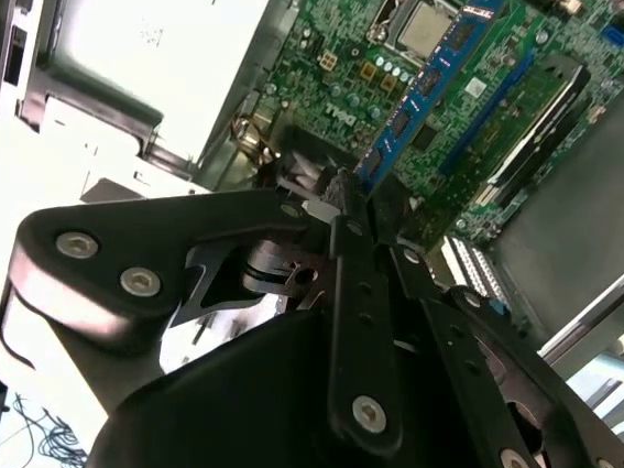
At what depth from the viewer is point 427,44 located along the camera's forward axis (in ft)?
1.030

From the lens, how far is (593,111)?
335mm

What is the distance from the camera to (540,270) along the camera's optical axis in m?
0.332

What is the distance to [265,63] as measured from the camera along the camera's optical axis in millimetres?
337

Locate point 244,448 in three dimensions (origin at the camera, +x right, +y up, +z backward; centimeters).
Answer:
(-0.9, -3.0, -6.1)

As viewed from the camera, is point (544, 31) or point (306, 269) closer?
point (306, 269)

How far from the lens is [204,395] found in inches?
2.56

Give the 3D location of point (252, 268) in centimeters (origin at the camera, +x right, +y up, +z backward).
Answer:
(-1.5, -0.9, -11.2)

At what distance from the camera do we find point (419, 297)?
0.106 metres

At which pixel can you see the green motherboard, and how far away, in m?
[338,37], 0.320 m

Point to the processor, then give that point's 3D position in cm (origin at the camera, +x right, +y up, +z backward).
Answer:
[425,24], at (8.1, 14.9, -30.7)

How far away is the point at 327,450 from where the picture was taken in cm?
6.3

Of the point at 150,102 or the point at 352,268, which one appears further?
the point at 150,102

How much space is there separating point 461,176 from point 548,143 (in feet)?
0.281

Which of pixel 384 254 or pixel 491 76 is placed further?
pixel 491 76

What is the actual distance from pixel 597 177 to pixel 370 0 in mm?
212

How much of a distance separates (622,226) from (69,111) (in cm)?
32.8

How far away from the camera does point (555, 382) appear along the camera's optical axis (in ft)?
0.331

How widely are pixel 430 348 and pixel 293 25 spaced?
0.948 ft
